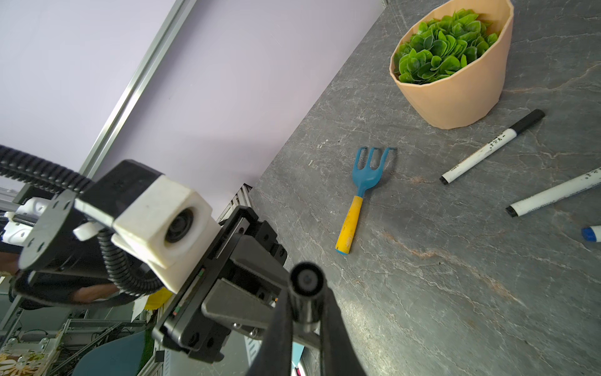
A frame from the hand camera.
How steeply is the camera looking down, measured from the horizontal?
39°.
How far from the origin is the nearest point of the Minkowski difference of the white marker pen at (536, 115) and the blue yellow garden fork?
0.091 meters.
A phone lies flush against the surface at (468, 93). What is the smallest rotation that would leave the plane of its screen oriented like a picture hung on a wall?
8°.
